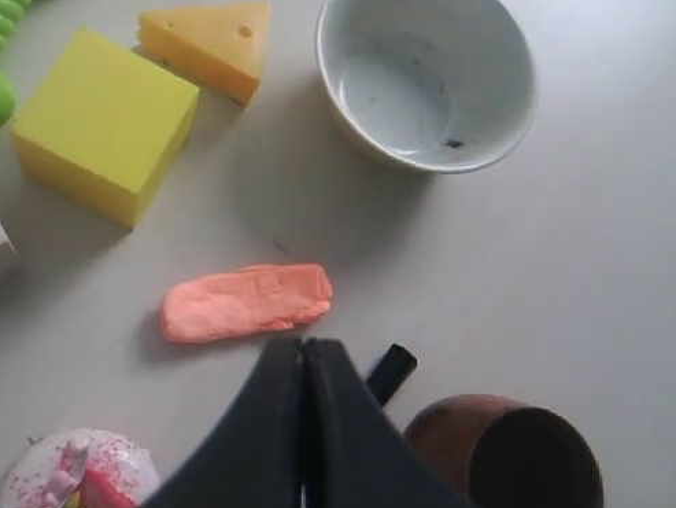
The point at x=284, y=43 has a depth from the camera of 15.4 inches.
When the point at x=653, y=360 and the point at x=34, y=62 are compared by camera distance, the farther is the point at x=653, y=360.
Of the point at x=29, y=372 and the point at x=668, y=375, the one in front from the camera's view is the point at x=29, y=372.
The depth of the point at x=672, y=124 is 18.3 inches.
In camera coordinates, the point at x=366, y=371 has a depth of 14.1 inches.
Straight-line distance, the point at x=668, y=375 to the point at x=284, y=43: 11.7 inches.
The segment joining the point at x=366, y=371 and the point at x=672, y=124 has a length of 10.9 inches.
